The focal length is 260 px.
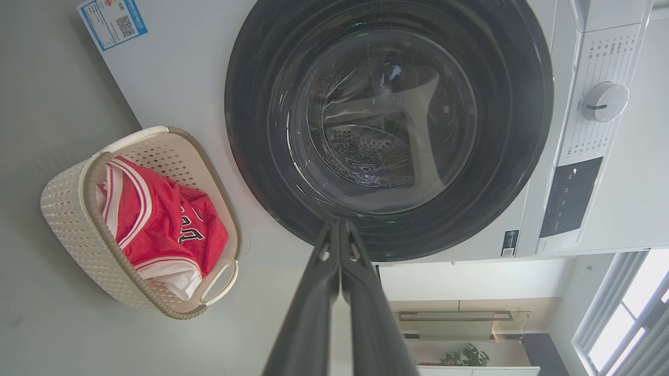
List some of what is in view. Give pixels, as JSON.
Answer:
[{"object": "door", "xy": [251, 130]}]

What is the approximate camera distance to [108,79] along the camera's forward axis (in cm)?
40.4

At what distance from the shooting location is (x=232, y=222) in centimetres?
50.4

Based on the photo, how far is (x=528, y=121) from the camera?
0.334m

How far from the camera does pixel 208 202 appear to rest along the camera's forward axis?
48.0cm

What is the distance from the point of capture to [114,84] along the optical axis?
1.355 feet

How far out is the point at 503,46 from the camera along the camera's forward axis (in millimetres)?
309

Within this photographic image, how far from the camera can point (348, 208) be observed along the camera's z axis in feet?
1.647

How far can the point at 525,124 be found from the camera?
1.101ft
